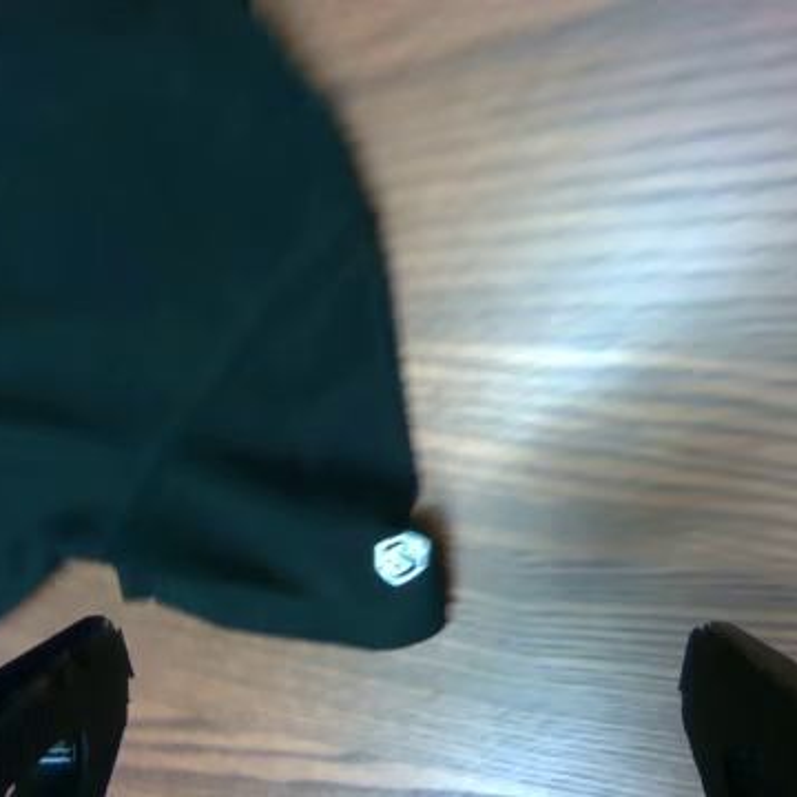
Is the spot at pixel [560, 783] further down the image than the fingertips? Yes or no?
Yes
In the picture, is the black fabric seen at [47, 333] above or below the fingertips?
Above
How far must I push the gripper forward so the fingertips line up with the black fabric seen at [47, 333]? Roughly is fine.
Approx. 23 centimetres
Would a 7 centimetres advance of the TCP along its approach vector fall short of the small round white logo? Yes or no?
Yes
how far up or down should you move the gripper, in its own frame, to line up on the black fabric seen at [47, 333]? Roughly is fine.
4 centimetres down
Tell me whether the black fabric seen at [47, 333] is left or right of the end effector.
Left
